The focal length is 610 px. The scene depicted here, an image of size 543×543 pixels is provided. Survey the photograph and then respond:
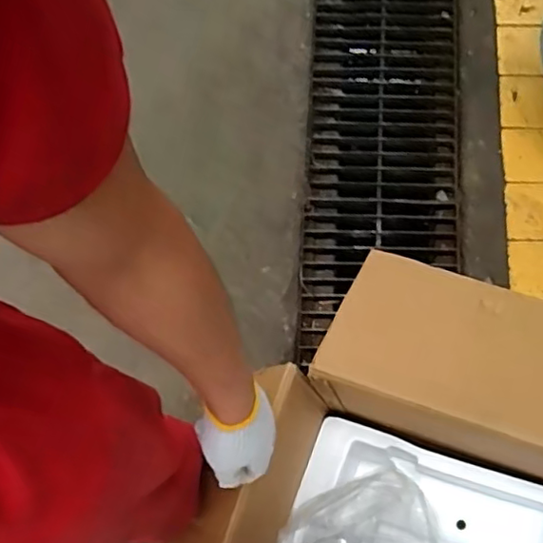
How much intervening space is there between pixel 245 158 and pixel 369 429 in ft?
2.732

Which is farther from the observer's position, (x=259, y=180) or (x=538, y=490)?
(x=259, y=180)

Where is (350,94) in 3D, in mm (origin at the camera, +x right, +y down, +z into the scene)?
(225, -469, 1743)

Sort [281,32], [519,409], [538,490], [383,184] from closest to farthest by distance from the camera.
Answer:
1. [519,409]
2. [538,490]
3. [383,184]
4. [281,32]

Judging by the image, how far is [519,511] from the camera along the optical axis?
3.549ft

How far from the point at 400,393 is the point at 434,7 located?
1.364 metres

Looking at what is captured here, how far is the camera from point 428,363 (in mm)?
943

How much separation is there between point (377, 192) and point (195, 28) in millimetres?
770

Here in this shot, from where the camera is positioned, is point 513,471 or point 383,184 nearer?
point 513,471

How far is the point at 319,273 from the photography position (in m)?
1.536

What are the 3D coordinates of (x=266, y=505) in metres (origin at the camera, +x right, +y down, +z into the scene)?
(-0.008, 0.385, 0.974)

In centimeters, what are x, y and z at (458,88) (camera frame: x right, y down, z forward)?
(51.3, -48.6, 169.0)

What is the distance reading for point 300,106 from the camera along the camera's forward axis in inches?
68.50

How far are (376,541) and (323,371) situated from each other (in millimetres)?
445

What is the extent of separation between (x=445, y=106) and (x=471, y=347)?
3.066ft

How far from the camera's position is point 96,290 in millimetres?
423

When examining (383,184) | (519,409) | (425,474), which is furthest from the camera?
(383,184)

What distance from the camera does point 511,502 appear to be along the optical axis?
42.99 inches

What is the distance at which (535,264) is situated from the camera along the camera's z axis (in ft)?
4.626

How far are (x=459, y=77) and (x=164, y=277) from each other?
4.943 feet

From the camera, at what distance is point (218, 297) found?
449mm

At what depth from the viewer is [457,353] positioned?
3.097ft

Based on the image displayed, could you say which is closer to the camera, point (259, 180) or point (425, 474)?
point (425, 474)
